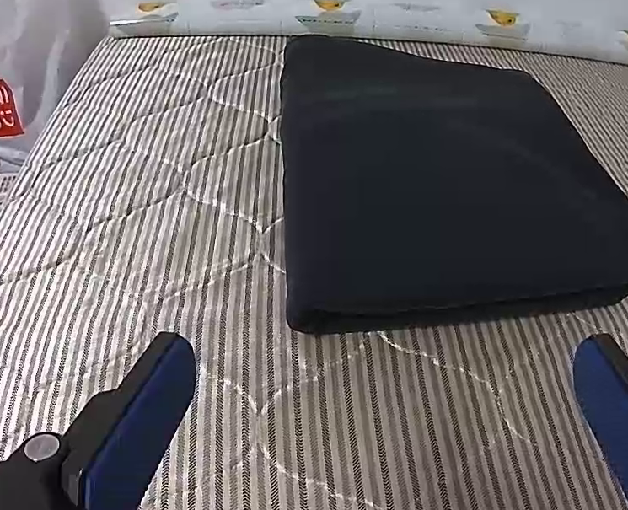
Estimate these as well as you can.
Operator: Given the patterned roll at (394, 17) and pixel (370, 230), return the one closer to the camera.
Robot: It's pixel (370, 230).
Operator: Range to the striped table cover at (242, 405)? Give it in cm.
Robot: Roughly 30.6 centimeters from the viewpoint.
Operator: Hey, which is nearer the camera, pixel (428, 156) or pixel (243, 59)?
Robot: Pixel (428, 156), it seems.
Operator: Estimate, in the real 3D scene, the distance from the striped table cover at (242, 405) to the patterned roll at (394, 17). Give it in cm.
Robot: Close to 54.1 centimeters.
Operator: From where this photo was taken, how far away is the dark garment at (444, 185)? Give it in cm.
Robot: Depth: 35.8 centimeters.
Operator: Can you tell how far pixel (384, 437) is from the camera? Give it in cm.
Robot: 29.4 centimeters.
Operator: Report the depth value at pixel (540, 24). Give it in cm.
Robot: 64.2 centimeters.
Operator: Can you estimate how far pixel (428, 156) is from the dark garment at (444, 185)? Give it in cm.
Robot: Estimated: 3.0 centimeters.
